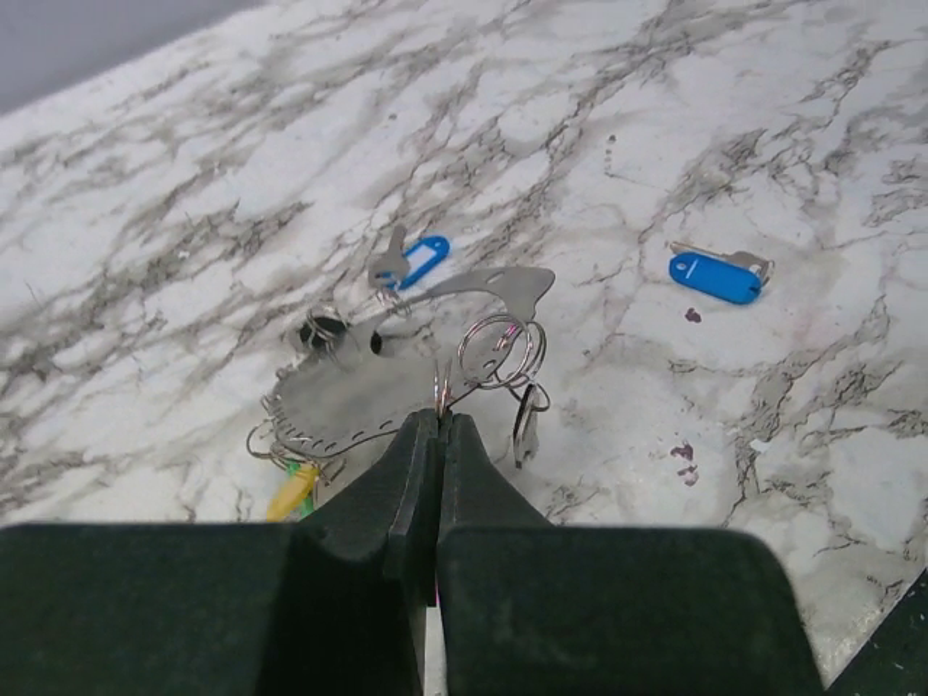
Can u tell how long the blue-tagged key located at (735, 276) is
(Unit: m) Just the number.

0.049

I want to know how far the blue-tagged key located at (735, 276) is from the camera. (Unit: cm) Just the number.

30.4

